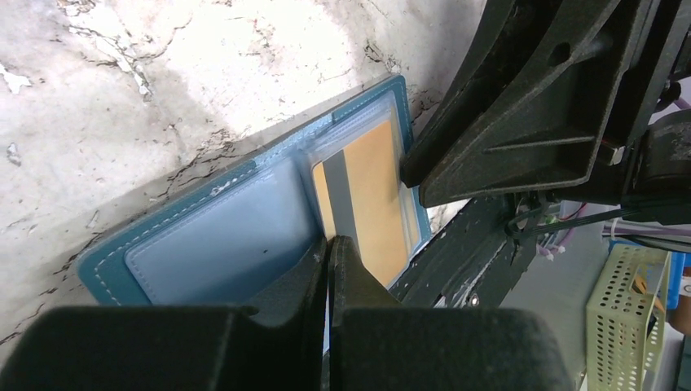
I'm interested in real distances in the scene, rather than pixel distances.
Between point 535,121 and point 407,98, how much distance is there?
6.3cm

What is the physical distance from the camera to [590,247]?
56.3cm

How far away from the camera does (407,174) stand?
18.4cm

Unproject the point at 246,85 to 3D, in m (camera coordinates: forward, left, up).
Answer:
(0.130, 0.038, 0.043)

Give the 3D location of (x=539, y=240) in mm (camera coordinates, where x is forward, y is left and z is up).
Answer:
(383, -208, -44)

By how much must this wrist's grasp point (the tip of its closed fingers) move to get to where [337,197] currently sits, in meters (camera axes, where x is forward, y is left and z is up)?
(0.004, -0.002, 0.020)

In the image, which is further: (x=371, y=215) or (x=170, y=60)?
(x=371, y=215)

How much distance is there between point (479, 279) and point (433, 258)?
7.5cm

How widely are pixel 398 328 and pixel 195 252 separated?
0.104 metres

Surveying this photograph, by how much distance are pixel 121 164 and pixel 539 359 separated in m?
0.117

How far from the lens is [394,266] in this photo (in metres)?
0.190

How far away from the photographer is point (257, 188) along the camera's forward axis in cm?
13.3

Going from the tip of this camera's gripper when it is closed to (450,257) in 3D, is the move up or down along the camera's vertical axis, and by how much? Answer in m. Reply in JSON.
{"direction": "down", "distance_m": 0.023}

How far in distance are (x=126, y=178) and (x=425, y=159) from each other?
13.2cm

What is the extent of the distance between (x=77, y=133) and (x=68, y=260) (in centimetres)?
3.6

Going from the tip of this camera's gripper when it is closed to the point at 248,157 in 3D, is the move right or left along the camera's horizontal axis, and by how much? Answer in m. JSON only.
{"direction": "left", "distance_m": 0.031}

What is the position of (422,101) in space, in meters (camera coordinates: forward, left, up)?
(0.207, -0.043, 0.058)

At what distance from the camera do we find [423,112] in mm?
209

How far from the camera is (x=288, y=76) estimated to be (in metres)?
0.142

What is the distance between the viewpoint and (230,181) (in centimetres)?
12.5

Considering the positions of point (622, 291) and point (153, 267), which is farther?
point (622, 291)

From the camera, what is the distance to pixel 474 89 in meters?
0.172

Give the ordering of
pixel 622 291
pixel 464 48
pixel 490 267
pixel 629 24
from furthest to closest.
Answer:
pixel 622 291 > pixel 490 267 > pixel 464 48 > pixel 629 24

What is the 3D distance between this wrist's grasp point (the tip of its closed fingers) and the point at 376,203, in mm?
36

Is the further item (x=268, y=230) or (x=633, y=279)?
(x=633, y=279)

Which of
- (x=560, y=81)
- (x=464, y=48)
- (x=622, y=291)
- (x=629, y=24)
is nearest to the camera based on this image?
(x=629, y=24)

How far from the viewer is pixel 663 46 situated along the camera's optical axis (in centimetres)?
13.6
